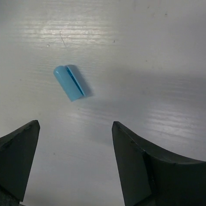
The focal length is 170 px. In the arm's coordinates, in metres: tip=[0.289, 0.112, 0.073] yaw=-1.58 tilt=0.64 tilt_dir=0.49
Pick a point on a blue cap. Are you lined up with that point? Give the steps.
Blue cap: at (70, 82)
Where the gripper would land, going straight down: (92, 105)
Gap right in the image ≈ -0.019 m
Gap up in the image ≈ 0.029 m
Image right, in the arm's axes = (cos(yaw), sin(yaw)) = (cos(-1.58), sin(-1.58)) = (-0.009, -1.000)
Image up, in the arm's axes = (-sin(yaw), cos(yaw)) = (1.000, -0.009)
Move = gap right × image right + gap up × image up = -0.019 × (-0.009, -1.000) + 0.029 × (1.000, -0.009) = (0.029, 0.019) m
New position = tip + move = (0.289, 0.112) + (0.029, 0.019) = (0.318, 0.131) m
Length of the move = √(0.029² + 0.019²) = 0.035 m
Lined up (within 0.02 m)? 0.035 ≥ 0.02, so no
